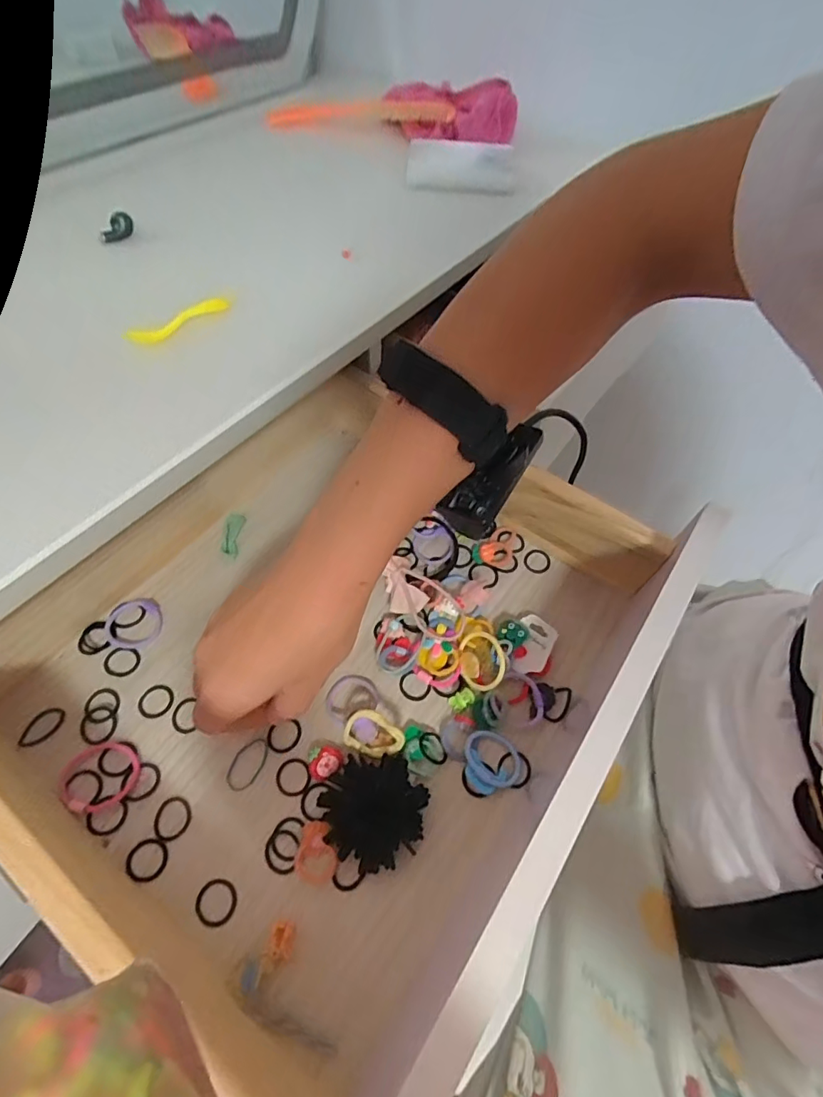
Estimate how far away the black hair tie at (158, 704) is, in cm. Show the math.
Edge pixels: (138, 701), (174, 701)
Physical span ≈ 2.2 cm
Span in the image = 174 - 138 = 36 px
Focal length ≈ 500 px
Depth = focal length · physical span / span in the image = 500 · 2.2 / 36 = 30.6 cm
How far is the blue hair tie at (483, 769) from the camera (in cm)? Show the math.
Edge pixels: (487, 730), (487, 797)
Physical span ≈ 4.0 cm
Span in the image = 797 - 730 = 67 px
Depth = focal length · physical span / span in the image = 500 · 4.0 / 67 = 29.9 cm
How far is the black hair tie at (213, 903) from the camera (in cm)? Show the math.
Edge pixels: (216, 877), (216, 929)
Physical span ≈ 2.6 cm
Span in the image = 929 - 877 = 52 px
Depth = focal length · physical span / span in the image = 500 · 2.6 / 52 = 25.0 cm
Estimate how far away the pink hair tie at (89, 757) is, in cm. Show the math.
Edge pixels: (61, 778), (139, 778)
Physical span ≈ 4.4 cm
Span in the image = 139 - 61 = 78 px
Depth = focal length · physical span / span in the image = 500 · 4.4 / 78 = 28.2 cm
